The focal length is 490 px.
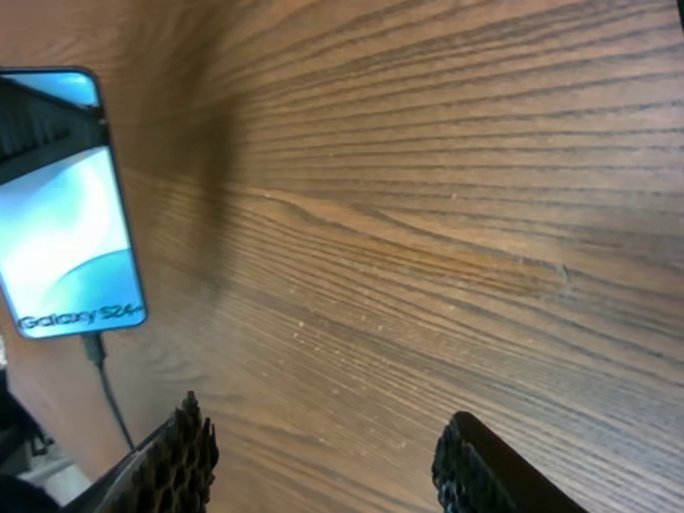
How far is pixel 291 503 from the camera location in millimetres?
360

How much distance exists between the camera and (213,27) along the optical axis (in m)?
0.334

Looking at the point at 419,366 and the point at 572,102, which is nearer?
the point at 572,102

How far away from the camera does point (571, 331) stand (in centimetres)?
21.2

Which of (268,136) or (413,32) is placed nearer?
(413,32)

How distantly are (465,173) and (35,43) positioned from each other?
546 mm

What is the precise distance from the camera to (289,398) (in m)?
0.342

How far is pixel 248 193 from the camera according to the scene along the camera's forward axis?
33.7 centimetres

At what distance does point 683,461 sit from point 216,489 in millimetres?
363

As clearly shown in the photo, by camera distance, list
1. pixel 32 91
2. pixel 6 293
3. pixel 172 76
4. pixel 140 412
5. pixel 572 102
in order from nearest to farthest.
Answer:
1. pixel 572 102
2. pixel 32 91
3. pixel 6 293
4. pixel 172 76
5. pixel 140 412

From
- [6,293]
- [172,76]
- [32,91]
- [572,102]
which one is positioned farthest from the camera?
[172,76]

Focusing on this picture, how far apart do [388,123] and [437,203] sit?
0.167ft

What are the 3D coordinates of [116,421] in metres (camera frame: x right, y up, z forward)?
(-0.255, -0.187, 0.542)

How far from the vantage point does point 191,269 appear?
39.8cm

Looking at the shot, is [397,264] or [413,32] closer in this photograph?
[413,32]

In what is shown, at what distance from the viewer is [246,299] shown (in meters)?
0.357

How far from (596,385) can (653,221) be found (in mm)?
73

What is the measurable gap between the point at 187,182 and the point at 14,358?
0.627m

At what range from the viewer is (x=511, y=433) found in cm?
23.8

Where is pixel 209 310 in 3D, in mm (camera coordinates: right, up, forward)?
(-107, -44, 390)

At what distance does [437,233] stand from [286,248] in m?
0.112

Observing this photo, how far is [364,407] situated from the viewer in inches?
11.72

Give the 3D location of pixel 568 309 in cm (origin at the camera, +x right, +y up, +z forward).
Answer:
(9.9, -2.3, 21.1)
